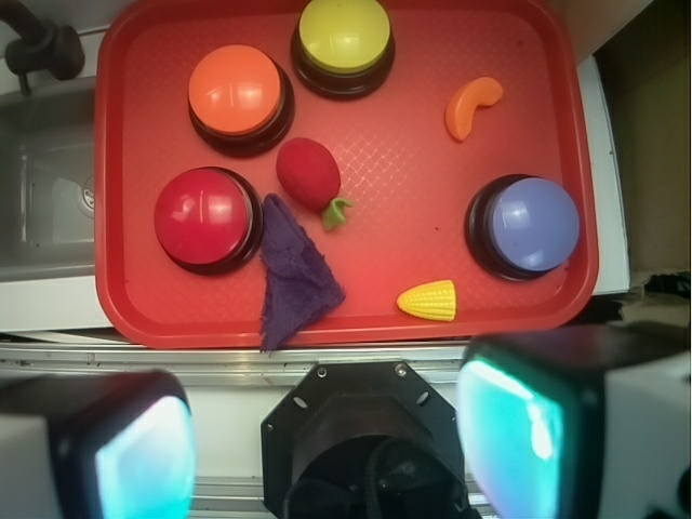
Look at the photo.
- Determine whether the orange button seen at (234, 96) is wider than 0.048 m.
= yes
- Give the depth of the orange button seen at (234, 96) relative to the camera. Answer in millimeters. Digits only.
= 267
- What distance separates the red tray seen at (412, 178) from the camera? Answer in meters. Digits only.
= 0.297
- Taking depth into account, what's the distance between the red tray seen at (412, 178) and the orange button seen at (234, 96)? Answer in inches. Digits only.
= 6.1
